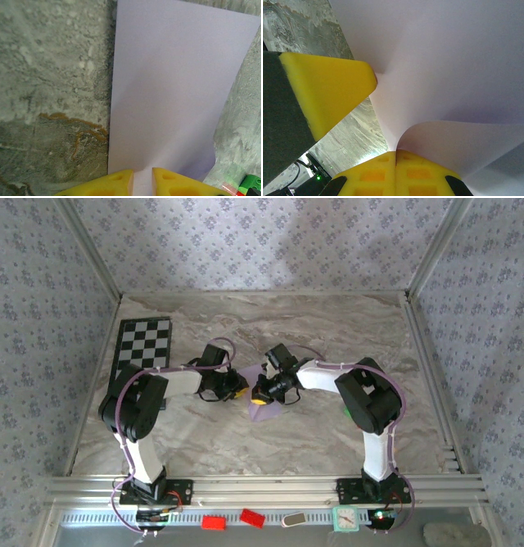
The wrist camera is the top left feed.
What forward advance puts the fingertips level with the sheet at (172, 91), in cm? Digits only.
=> 1.3
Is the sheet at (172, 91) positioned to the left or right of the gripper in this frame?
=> right
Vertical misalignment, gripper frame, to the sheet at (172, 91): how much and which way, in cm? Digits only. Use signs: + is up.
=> +4.2
